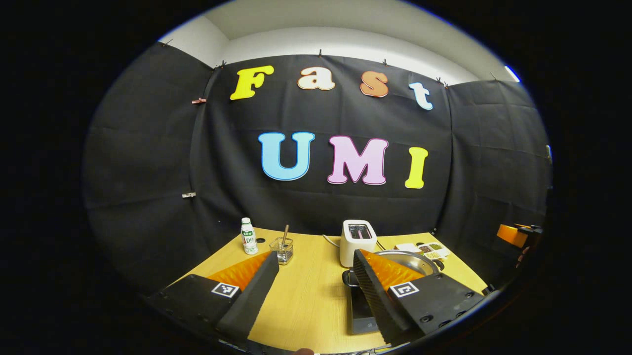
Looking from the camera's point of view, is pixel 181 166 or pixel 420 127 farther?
pixel 420 127

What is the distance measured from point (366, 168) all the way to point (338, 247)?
21.04 inches

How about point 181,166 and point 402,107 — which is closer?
point 181,166

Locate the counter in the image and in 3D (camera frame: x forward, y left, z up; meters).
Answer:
[306, 296], at (0.384, 0.033, -0.427)

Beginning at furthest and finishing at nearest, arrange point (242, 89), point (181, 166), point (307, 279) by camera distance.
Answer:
point (242, 89)
point (181, 166)
point (307, 279)

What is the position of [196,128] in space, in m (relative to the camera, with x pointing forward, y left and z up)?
(0.798, 0.828, 0.407)

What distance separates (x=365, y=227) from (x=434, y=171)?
2.440 ft

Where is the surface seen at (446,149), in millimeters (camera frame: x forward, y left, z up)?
(874, -979, 273)

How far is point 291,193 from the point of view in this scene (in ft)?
3.054

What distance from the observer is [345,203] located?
0.933 meters

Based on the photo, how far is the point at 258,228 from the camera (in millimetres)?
898

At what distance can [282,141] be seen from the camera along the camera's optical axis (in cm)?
89.6

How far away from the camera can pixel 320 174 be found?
0.919m

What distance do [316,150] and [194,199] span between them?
879 mm

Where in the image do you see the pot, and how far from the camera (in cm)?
(412,260), 40.8 cm

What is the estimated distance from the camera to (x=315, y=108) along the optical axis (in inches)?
34.25

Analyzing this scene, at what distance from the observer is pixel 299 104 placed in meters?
0.865

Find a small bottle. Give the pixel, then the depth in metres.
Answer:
(248, 236), 0.599 metres

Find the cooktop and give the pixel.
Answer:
[360,308]

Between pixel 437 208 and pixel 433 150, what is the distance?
0.500m

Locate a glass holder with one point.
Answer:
(284,250)

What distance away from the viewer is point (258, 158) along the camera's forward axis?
906mm
